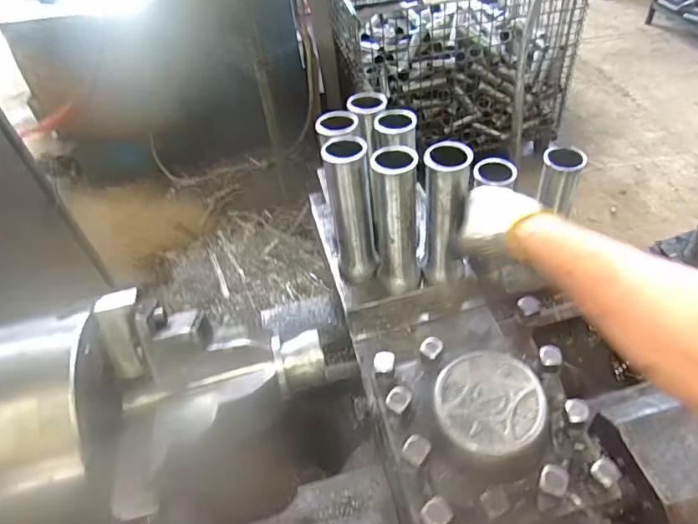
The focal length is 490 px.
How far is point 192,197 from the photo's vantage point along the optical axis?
7.662 ft

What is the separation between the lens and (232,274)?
1.21 meters

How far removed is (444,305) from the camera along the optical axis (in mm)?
643

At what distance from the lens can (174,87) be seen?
2.31 metres

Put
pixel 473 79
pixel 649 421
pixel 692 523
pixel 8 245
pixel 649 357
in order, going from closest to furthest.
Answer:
pixel 649 357
pixel 692 523
pixel 649 421
pixel 8 245
pixel 473 79

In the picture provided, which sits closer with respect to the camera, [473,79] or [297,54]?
[473,79]

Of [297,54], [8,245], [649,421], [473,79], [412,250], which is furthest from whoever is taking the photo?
[297,54]

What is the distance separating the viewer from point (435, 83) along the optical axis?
6.400 feet

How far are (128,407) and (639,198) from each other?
2.24 metres

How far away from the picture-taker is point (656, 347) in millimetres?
336

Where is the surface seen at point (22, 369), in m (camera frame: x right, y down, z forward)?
(-0.254, 0.084, 0.407)

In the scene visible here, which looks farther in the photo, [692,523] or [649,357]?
[692,523]

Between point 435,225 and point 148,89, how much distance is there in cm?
211.2

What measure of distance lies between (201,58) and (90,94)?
500mm

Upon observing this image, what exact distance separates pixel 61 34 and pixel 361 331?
2.13 metres

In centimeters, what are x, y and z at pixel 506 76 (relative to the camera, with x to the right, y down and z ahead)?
(66.1, -77.0, 197.2)

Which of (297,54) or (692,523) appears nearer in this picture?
(692,523)

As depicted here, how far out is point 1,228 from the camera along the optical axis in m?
0.71

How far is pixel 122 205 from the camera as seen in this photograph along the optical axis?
2364 mm

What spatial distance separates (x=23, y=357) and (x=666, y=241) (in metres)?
0.83

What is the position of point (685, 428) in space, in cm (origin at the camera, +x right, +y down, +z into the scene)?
(31.5, 15.6, 43.5)

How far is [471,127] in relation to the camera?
6.830 feet

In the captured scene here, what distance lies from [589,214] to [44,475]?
6.286 feet
